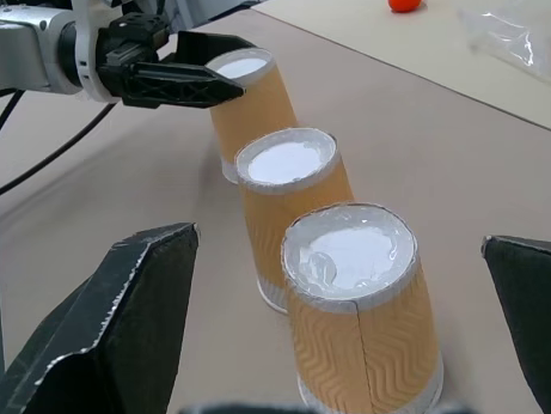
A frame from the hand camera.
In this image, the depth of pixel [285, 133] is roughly 253 mm.
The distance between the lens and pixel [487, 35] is 477 mm.
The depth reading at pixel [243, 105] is 326 mm.
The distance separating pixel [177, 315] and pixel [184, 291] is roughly 7 mm.
